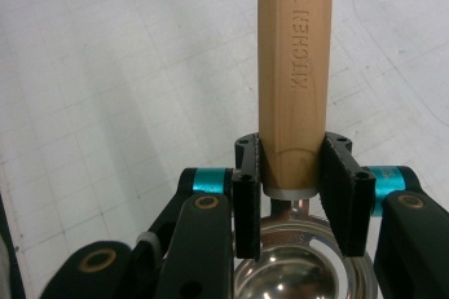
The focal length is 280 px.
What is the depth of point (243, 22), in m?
0.22
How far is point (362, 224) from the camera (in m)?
0.07
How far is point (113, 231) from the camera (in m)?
0.17
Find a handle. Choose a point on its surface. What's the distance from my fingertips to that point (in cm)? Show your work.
Where the fingertips would meet: pixel (283, 162), depth ~ 11.2 cm
Handle: pixel (294, 12), depth ~ 8.2 cm
Forward = object depth - fingertip depth = 8.2 - 11.2 = -3.0 cm
Right of the fingertips ~ 0.1 cm
Down from the fingertips ~ -4.6 cm
Total distance = sqrt(forward**2 + right**2 + down**2) = sqrt((-3.0)**2 + 0.1**2 + (-4.6)**2) = 5.5 cm
